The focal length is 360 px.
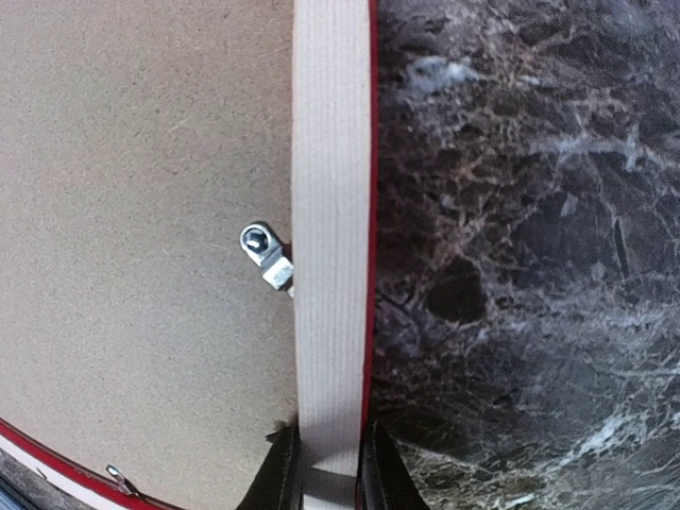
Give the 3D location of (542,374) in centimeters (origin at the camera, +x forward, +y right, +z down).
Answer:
(8.9, 6.1, 3.4)

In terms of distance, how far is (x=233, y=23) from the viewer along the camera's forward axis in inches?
2.95

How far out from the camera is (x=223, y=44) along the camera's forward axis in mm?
76

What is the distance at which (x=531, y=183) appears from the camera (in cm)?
7.9

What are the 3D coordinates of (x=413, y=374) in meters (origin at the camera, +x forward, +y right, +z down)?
(0.096, 0.023, 0.033)

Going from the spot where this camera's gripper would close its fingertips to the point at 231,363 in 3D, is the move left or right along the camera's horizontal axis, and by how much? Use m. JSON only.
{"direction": "left", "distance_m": 0.027}

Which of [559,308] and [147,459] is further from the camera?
[147,459]

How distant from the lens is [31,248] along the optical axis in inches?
3.97

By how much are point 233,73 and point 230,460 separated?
0.374 ft

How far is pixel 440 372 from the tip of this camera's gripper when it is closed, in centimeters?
3.6

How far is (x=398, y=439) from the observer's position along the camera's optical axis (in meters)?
0.101

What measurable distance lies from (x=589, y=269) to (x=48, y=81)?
0.175 meters

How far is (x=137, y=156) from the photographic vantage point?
0.086 meters

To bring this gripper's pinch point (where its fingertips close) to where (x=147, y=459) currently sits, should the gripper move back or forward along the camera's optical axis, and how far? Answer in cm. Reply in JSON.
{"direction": "forward", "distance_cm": 1.8}

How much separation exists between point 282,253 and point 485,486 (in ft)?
0.340

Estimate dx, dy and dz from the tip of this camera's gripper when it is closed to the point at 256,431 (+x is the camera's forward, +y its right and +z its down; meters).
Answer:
(0.005, -0.022, 0.000)

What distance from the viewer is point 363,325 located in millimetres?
73

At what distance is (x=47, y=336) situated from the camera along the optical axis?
0.109 m

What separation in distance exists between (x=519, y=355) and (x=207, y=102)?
0.105m

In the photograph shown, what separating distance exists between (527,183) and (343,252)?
50mm

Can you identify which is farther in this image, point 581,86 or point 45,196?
point 45,196

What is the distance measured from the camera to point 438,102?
0.260 ft

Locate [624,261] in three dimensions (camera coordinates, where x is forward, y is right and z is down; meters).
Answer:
(0.078, 0.081, 0.002)

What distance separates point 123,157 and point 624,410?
173 mm
